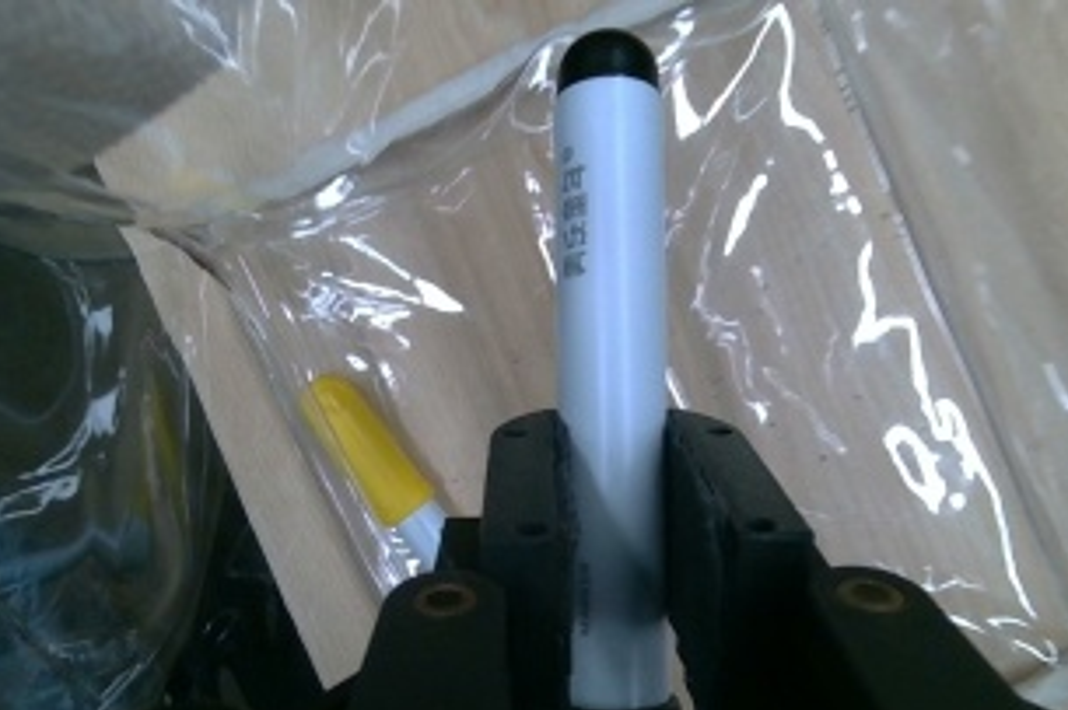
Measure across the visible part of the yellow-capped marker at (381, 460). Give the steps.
Real size ≈ 1.6 cm
Opposite edges: (355, 480), (400, 448)
Size in the image = √((400 − 355)² + (480 − 448)²) = 55 px
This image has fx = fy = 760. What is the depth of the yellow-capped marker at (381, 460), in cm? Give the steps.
Depth = focal length × real size / size in the image = 760 × 1.6 / 55 = 22.1 cm
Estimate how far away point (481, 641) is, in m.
0.066
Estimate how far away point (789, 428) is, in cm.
23.2
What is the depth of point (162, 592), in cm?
25.0
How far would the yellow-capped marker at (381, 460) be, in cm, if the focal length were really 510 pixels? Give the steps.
Depth = focal length × real size / size in the image = 510 × 1.6 / 55 = 14.8 cm
